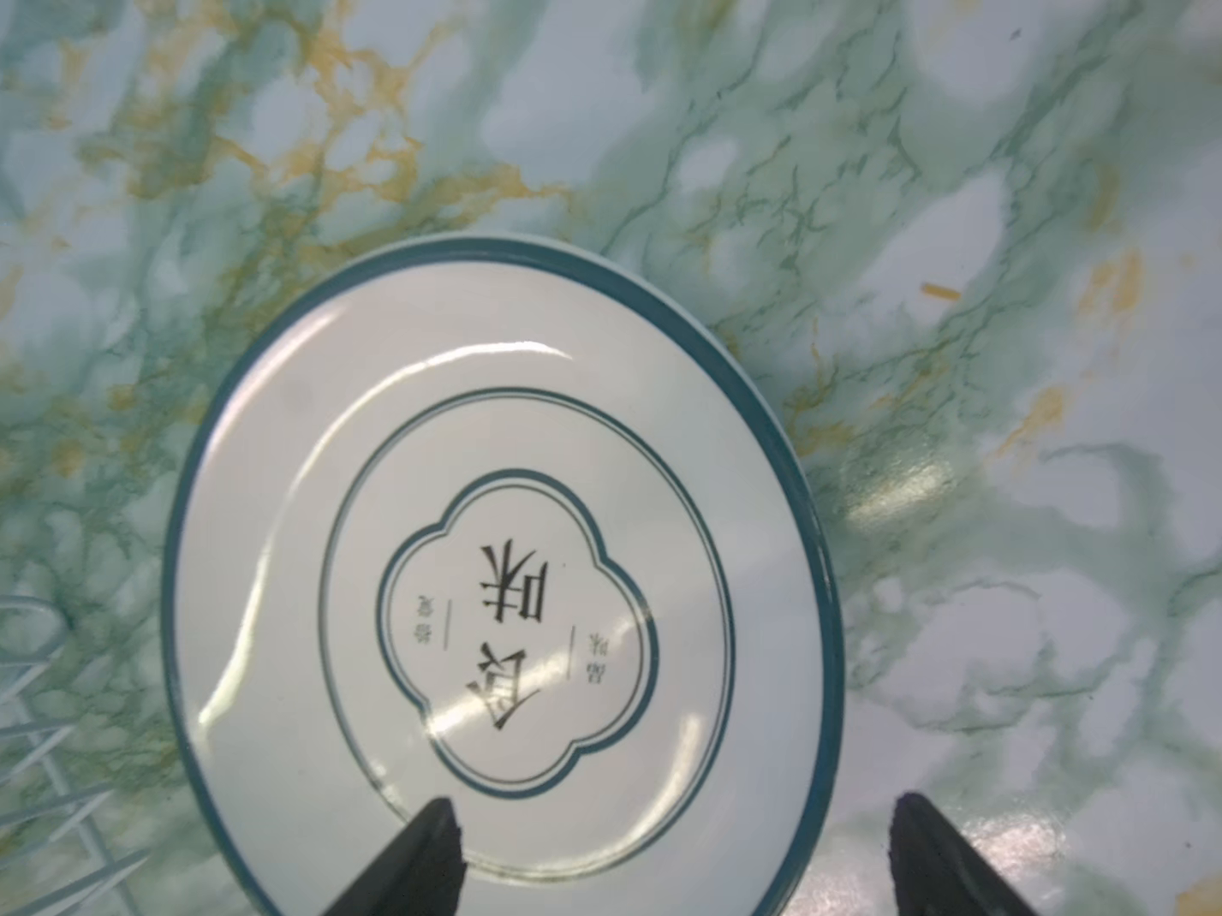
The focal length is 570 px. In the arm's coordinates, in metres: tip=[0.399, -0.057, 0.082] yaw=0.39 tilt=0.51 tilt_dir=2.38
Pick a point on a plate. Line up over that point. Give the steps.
Plate: at (503, 601)
Going straight down, the gripper lands at: (707, 723)
Offset right in the image ≈ -0.055 m
Offset up in the image ≈ 0.025 m
Image right, in the arm's axes = (cos(yaw), sin(yaw)) = (cos(0.39), sin(0.39)) = (0.925, 0.380)
Image up, in the arm's axes = (-sin(yaw), cos(yaw)) = (-0.380, 0.925)
Move = offset right × image right + offset up × image up = -0.055 × (0.925, 0.380) + 0.025 × (-0.380, 0.925) = (-0.060, 0.002) m
Target = tip + move = (0.399, -0.057) + (-0.060, 0.002) = (0.339, -0.055) m
Distance to move = √((-0.060)² + 0.002²) = 0.060 m
Already lined up (within 0.02 m)? 0.060 ≥ 0.02, so no
